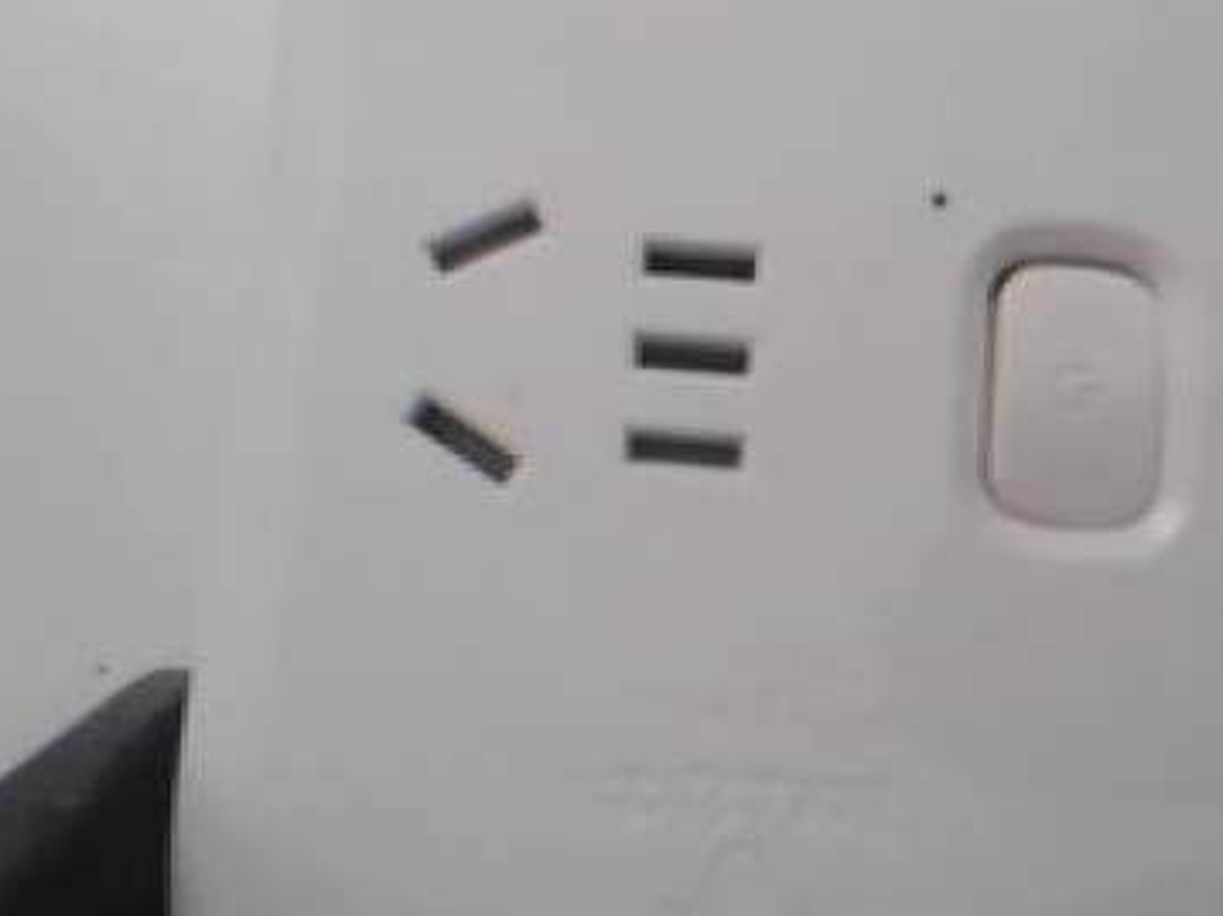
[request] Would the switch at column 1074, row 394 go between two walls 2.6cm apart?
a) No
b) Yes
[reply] b) Yes
